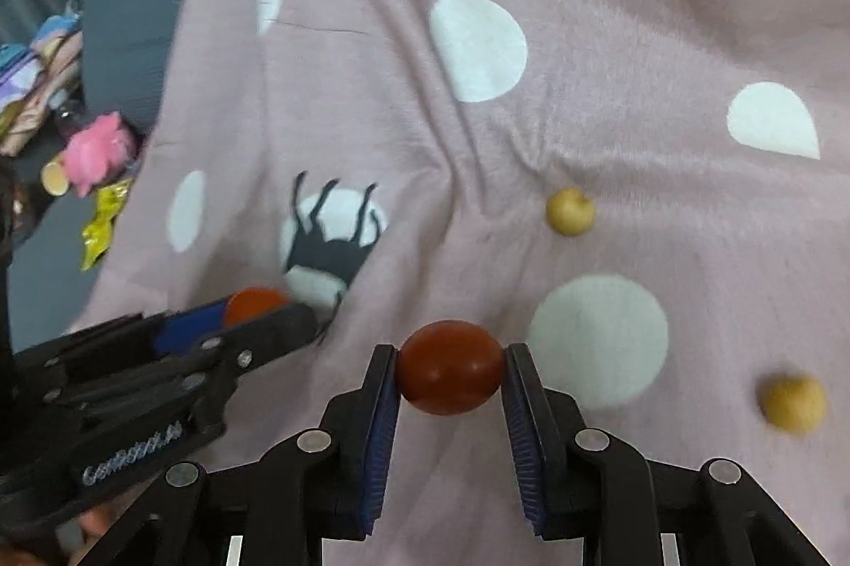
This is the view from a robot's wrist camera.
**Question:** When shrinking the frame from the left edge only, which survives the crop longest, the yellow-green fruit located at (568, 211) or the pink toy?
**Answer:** The yellow-green fruit.

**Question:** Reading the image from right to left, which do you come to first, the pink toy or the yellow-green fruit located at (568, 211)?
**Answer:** The yellow-green fruit.

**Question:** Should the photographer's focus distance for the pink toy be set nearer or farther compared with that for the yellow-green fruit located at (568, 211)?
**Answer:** Farther.

